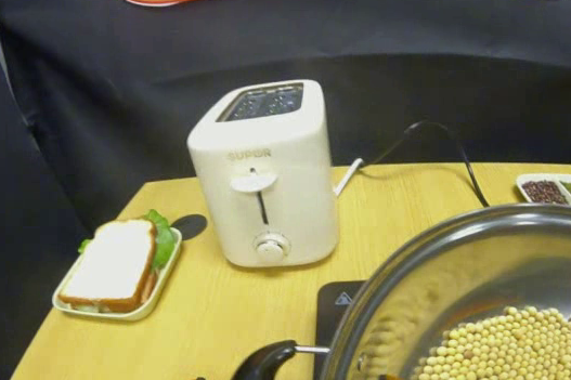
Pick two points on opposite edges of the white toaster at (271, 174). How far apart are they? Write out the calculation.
Actual span ≈ 10.9 cm
Edge pixels: (201, 183), (331, 168)
Span in the image = √((331 - 201)² + (183 - 168)²) = 131 px
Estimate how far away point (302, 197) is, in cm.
28.3
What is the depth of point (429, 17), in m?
0.385
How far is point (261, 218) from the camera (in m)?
0.294
